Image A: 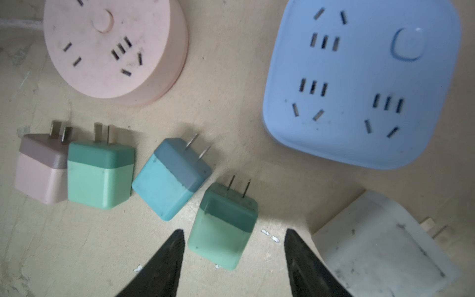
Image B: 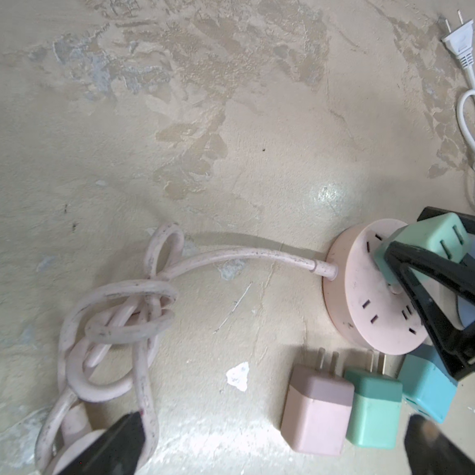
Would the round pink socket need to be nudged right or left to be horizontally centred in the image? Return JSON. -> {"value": "left"}
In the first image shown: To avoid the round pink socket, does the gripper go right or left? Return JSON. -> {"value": "right"}
